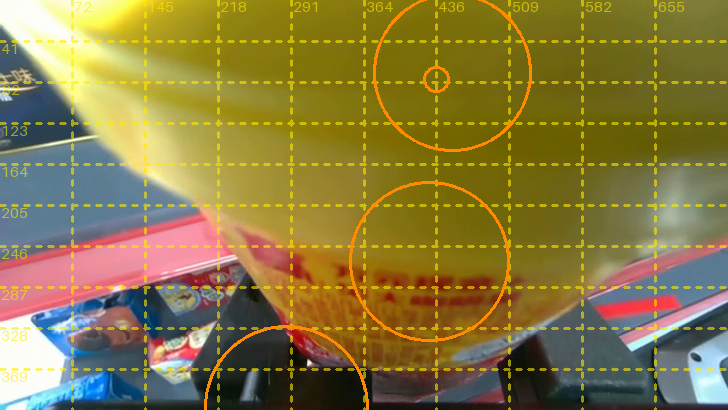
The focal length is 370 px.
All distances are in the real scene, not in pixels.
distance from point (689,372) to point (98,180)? About 0.469 metres
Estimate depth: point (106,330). About 0.585 metres
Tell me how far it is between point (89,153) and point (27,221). About 0.072 metres
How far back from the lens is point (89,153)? About 0.303 metres
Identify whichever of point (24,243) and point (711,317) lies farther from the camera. Point (711,317)
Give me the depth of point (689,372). About 0.283 metres
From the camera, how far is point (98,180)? About 0.281 metres
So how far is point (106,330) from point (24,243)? About 0.422 metres
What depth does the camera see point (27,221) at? About 0.255 metres
